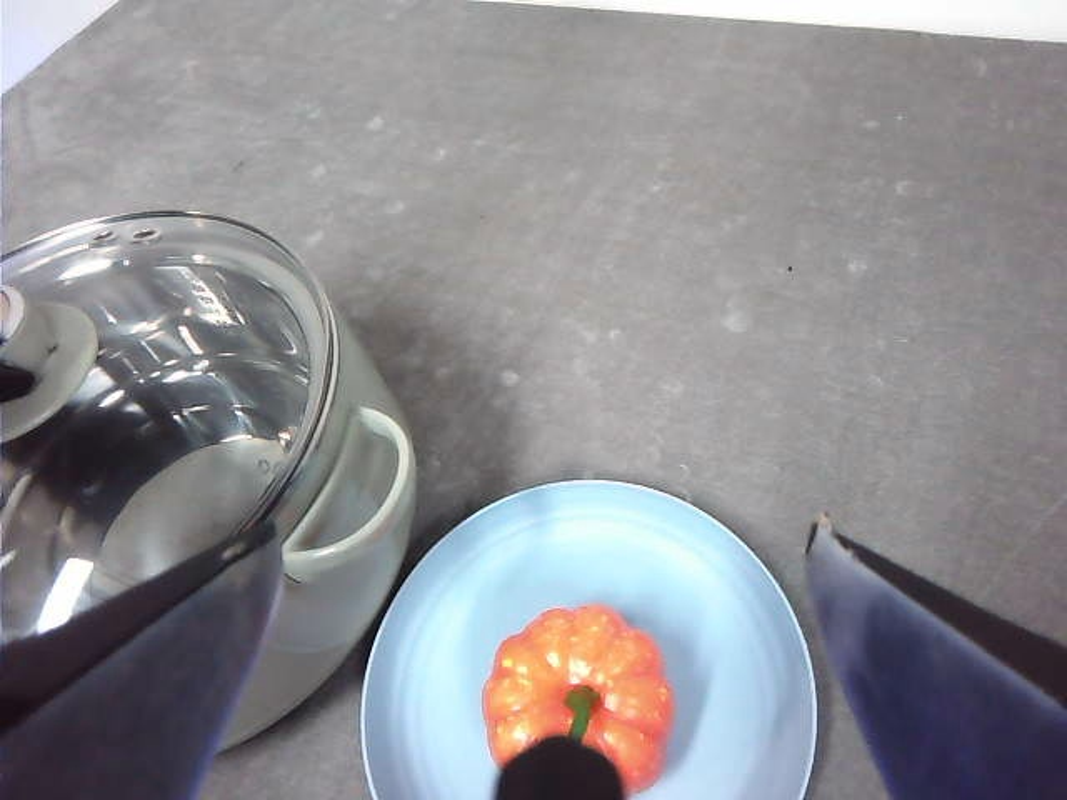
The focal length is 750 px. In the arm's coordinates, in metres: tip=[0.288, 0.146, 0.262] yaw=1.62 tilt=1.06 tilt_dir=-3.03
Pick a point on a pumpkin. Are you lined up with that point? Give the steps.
Pumpkin: pixel (577, 667)
Where the gripper would land if lowered straight down: (583, 735)
Gap right in the image ≈ -0.005 m
Gap up in the image ≈ 0.044 m
Image right, in the arm's axes = (cos(yaw), sin(yaw)) = (cos(1.62), sin(1.62)) = (-0.049, 0.999)
Image up, in the arm's axes = (-sin(yaw), cos(yaw)) = (-0.999, -0.049)
Move = gap right · image right + gap up · image up = -0.005 · (-0.049, 0.999) + 0.044 · (-0.999, -0.049) = (-0.044, -0.007) m
New position = tip + move = (0.288, 0.146) + (-0.044, -0.007) = (0.244, 0.139) m
Distance to move = √((-0.044)² + (-0.007)²) = 0.045 m
Lined up (within 0.02 m)? 0.045 ≥ 0.02, so no
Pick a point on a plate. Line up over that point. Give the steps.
Plate: pixel (717, 582)
Where the gripper would land if lowered straight down: (583, 735)
Gap right in the image ≈ 0.062 m
Gap up in the image ≈ 0.099 m
Image right, in the arm's axes = (cos(yaw), sin(yaw)) = (cos(1.62), sin(1.62)) = (-0.049, 0.999)
Image up, in the arm's axes = (-sin(yaw), cos(yaw)) = (-0.999, -0.049)
Move = gap right · image right + gap up · image up = 0.062 · (-0.049, 0.999) + 0.099 · (-0.999, -0.049) = (-0.102, 0.057) m
New position = tip + move = (0.288, 0.146) + (-0.102, 0.057) = (0.186, 0.203) m
Distance to move = √((-0.102)² + 0.057²) = 0.117 m
Already lined up (within 0.02 m)? 0.117 ≥ 0.02, so no
